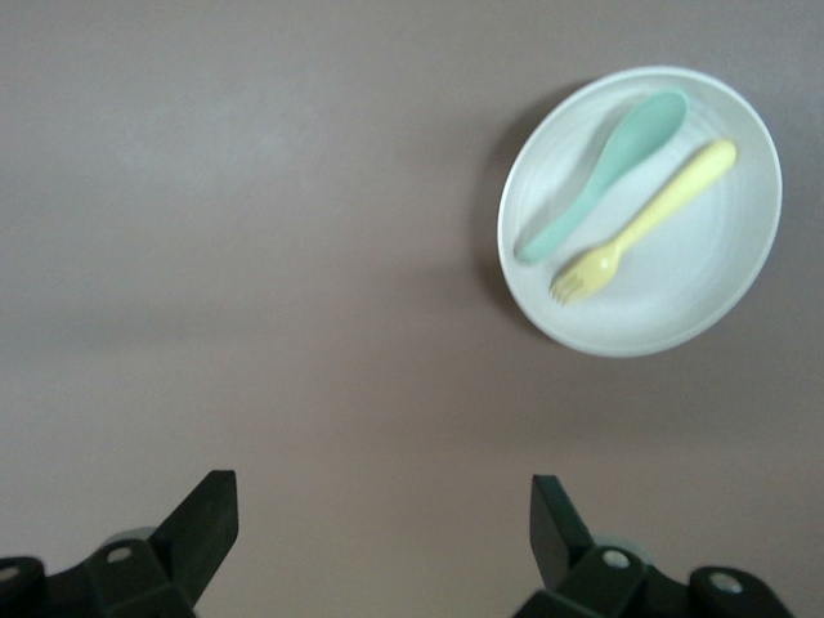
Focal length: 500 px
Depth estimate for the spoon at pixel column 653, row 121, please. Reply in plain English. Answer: Around 33.4 centimetres.
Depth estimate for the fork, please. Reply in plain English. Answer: Around 37.2 centimetres.
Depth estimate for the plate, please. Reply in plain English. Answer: Around 38.3 centimetres.
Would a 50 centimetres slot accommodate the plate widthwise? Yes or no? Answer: yes
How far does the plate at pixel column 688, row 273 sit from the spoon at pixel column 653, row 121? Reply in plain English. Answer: Best guess: 12.1 centimetres.
